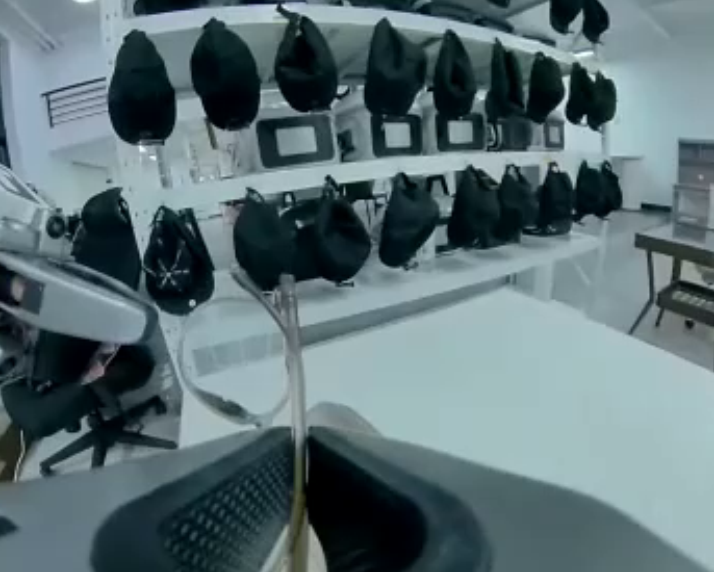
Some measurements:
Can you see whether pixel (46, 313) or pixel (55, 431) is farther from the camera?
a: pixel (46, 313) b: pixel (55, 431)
b
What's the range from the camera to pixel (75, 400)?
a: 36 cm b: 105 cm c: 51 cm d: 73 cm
d
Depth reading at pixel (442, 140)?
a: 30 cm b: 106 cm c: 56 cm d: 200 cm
b
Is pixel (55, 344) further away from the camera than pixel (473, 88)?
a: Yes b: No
b
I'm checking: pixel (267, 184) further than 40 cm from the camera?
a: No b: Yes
b
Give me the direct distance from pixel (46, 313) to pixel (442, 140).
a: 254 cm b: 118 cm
b
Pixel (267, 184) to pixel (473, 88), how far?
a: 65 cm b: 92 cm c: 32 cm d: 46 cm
a
